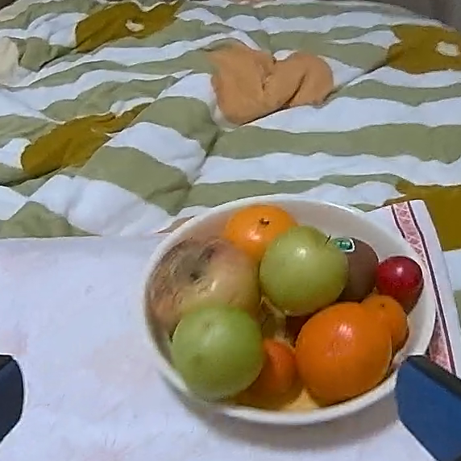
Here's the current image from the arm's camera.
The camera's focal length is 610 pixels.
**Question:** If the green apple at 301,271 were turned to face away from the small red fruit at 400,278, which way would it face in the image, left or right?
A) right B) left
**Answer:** B)

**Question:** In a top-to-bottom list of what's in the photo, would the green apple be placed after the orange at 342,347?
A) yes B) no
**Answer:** B)

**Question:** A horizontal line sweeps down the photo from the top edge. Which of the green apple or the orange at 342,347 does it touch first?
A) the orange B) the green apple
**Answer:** B)

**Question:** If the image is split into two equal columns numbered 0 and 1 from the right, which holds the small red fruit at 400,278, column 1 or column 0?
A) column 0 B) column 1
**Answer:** A)

